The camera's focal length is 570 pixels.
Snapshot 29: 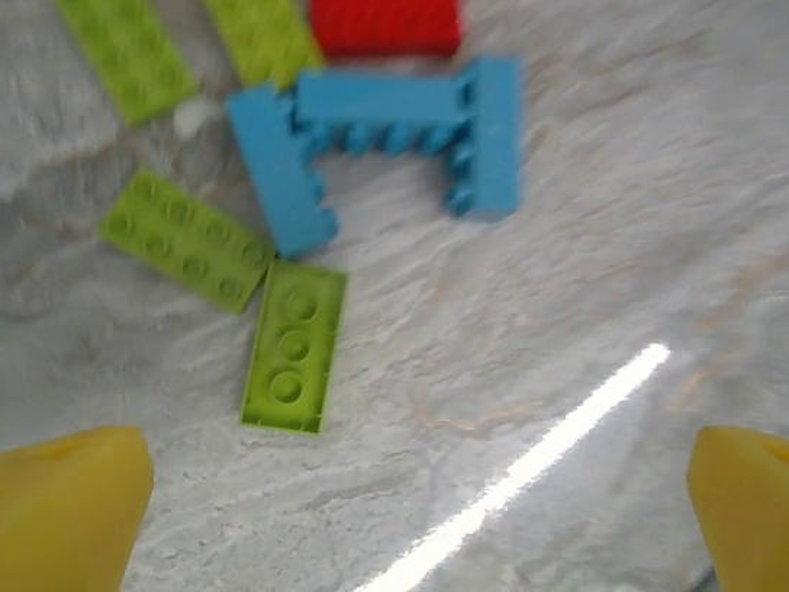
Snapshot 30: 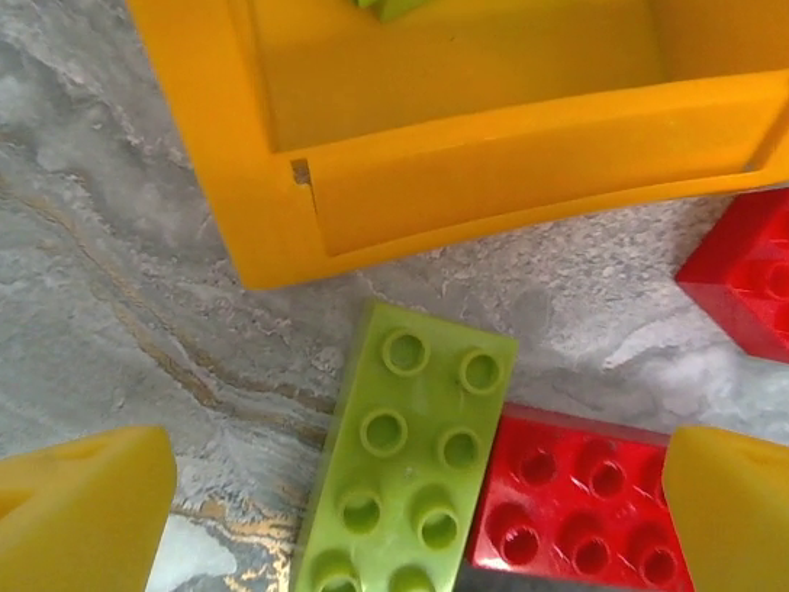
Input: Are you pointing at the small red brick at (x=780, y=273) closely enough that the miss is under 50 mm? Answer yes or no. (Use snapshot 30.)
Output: No
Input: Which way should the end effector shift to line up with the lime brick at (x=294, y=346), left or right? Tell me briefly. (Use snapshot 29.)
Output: left
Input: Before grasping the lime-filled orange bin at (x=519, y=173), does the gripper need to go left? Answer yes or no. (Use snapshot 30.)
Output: No
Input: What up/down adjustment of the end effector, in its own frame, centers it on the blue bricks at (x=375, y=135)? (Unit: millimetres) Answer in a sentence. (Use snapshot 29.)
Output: The blue bricks at (x=375, y=135) are 12 mm up.
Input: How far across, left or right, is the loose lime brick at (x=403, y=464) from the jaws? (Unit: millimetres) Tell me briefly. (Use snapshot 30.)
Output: Probably 3 mm to the left.
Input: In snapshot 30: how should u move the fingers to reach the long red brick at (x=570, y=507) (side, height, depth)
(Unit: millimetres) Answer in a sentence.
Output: I'd say 33 mm to the right, 31 mm down and 16 mm forward.
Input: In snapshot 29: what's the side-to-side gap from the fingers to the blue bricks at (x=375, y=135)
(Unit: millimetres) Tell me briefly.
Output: 18 mm to the left or so.
